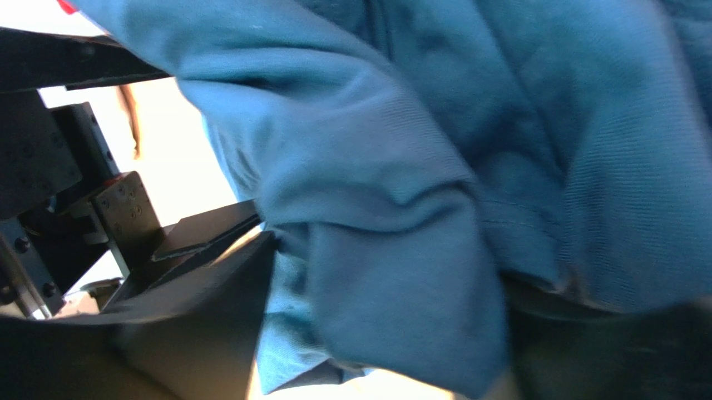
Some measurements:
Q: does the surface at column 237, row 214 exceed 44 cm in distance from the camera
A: no
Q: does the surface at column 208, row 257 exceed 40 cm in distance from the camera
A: no
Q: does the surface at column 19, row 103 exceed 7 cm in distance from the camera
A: yes
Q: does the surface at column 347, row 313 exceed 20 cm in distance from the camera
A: no
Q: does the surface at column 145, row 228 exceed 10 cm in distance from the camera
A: yes
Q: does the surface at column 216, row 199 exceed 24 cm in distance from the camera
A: yes
